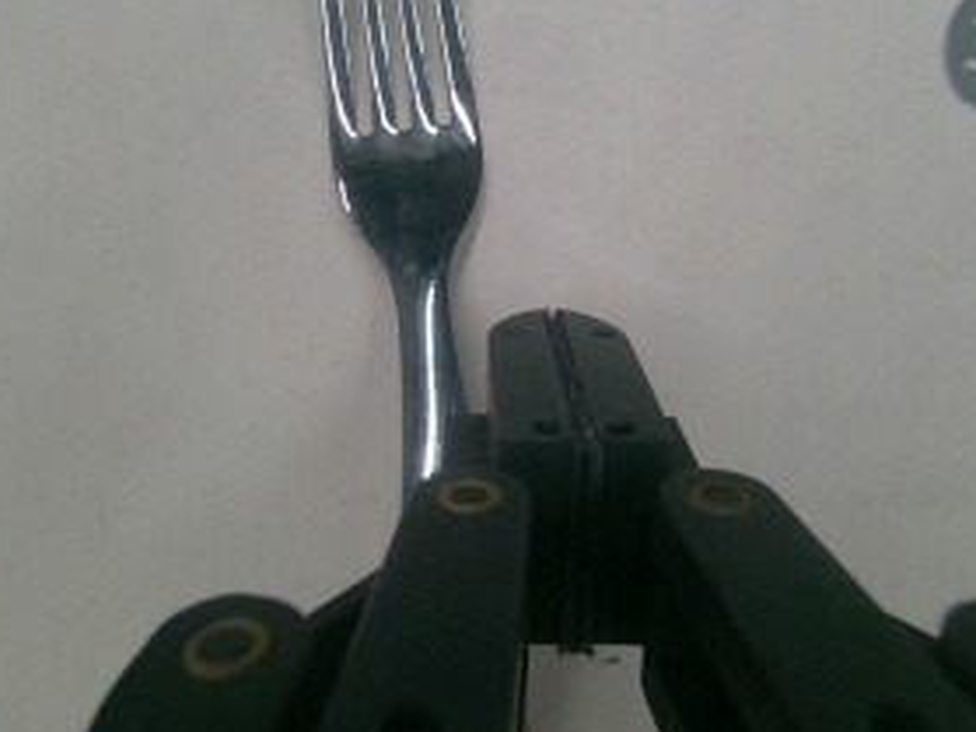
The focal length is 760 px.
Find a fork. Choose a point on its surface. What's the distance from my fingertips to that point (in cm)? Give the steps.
Where the fingertips would meet: pixel (538, 383), depth ≈ 11.4 cm
Fork: pixel (407, 162), depth ≈ 12.5 cm
Ahead = object depth - fingertip depth = 12.5 - 11.4 = 1.1 cm
Right of the fingertips ≈ -2.0 cm
Down from the fingertips ≈ -3.5 cm
Total distance = √(ahead² + right² + down²) = √(1.1² + (-2.0)² + (-3.5)²) = 4.2 cm
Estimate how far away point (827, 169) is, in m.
0.126
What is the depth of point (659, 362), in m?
0.119
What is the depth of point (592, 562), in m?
0.079
